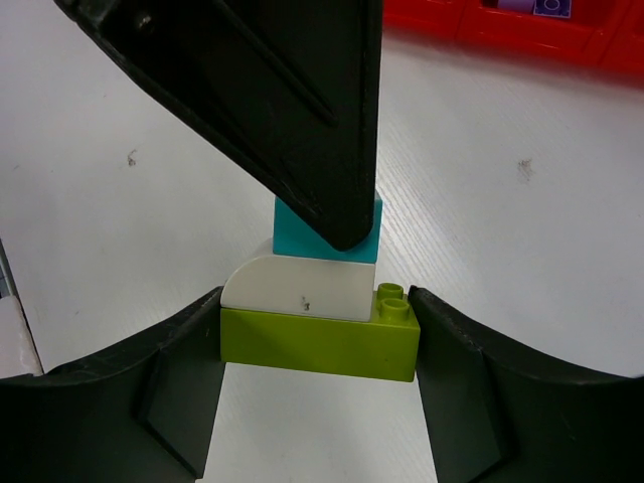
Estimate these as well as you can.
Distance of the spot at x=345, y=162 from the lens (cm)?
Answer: 10.0 centimetres
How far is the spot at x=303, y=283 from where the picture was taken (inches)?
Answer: 4.7 inches
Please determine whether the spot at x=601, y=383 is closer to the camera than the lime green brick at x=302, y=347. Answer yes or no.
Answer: Yes
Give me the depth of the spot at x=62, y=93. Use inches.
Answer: 15.7 inches
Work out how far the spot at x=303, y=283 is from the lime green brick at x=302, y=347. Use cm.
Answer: 2.1 centimetres
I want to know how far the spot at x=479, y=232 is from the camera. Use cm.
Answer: 32.6 centimetres
